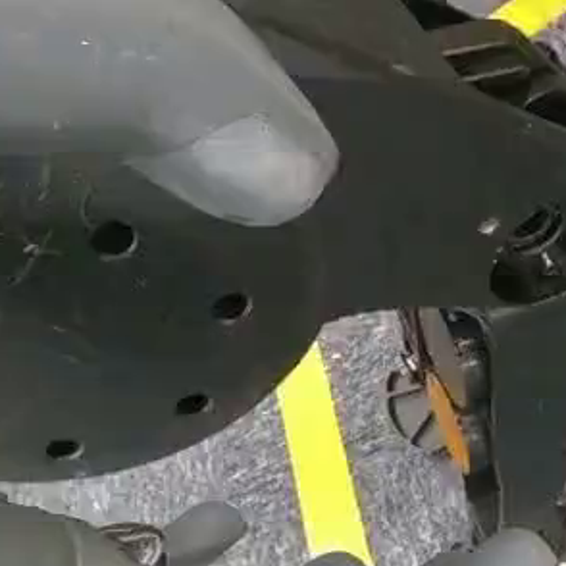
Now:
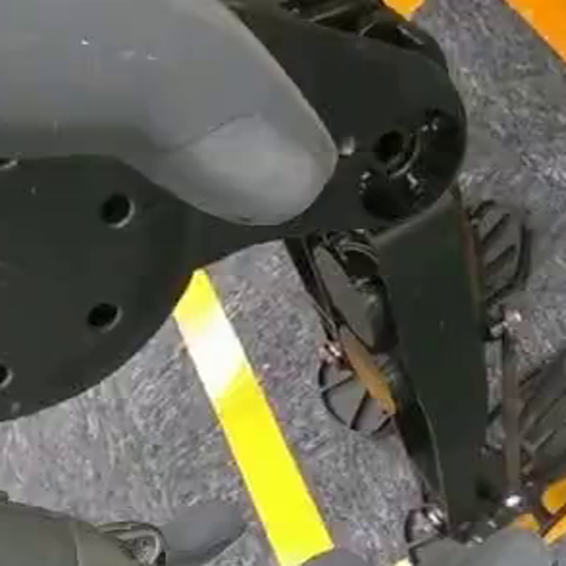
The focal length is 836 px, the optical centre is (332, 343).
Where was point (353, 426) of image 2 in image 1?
[413, 441]
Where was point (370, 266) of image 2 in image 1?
[476, 329]
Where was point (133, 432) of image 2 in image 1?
hidden
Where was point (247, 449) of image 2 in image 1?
[301, 436]
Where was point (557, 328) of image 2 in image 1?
out of view
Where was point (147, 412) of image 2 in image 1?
hidden
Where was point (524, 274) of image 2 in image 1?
out of view
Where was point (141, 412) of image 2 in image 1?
hidden
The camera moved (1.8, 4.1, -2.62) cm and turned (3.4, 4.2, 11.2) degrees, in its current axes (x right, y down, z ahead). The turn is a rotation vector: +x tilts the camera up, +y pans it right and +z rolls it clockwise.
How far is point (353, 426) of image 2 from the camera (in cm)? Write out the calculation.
In image 1: (413, 441)
Lens distortion: small
Without the rotation = (413, 441) rotated by (-3.4, -4.2, -11.2) degrees = (375, 479)
Parallax in y = 479 − 426 = 53 px
Pixels from centre = 479 − 343 = 136 px
Depth = (focal length × move down − pixels from centre × move ahead) ÷ parallax = (836 × 4.1 − 136 × (-2.62)) ÷ 53 = (3427.6 − (-356.32)) ÷ 53 = 3783.92 ÷ 53 = 71.4 cm
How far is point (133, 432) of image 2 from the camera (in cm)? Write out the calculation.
In image 1: hidden, so can't triangulate
Depth by eye ≈ 88.9 cm
